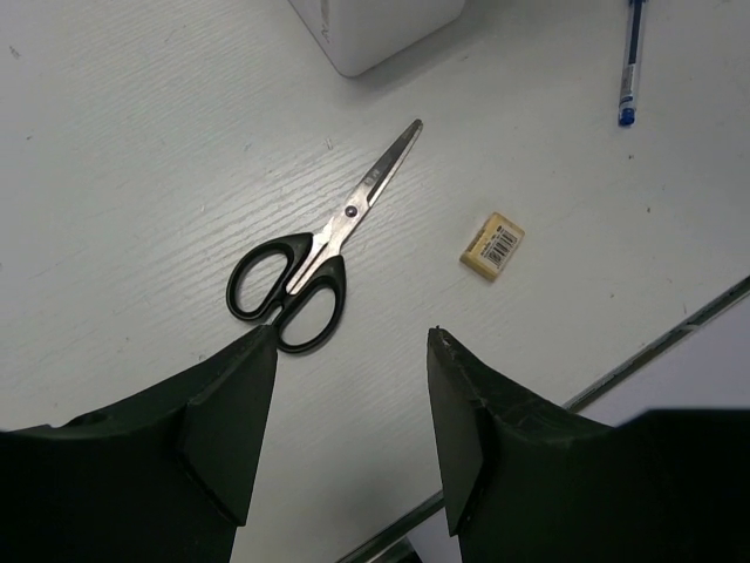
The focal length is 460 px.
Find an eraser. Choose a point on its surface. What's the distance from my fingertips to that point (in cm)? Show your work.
Where the fingertips would meet: pixel (349, 337), depth ≈ 14.9 cm
Eraser: pixel (498, 239), depth ≈ 26.1 cm
Forward = object depth − fingertip depth = 26.1 − 14.9 = 11.2 cm
Right of the fingertips ≈ 8.0 cm
Down from the fingertips ≈ -4.3 cm
Straight-line distance = √(forward² + right² + down²) = √(11.2² + 8.0² + (-4.3)²) = 14.4 cm
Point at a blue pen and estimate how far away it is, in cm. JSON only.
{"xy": [631, 73], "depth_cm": 28.7}
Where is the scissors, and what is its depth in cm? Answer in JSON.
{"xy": [313, 269], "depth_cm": 26.0}
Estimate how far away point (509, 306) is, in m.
0.270
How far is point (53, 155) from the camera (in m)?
0.262
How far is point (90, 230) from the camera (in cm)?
25.8
